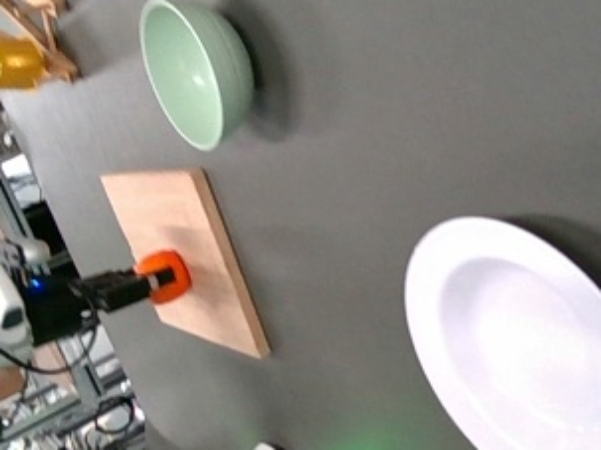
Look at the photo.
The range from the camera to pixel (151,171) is 101.1 cm.
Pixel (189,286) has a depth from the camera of 102.9 cm.
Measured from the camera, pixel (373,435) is 79.7 cm away.
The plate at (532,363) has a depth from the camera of 52.4 cm.
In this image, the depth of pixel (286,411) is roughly 97.0 cm.
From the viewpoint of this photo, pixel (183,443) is 146.0 cm away.
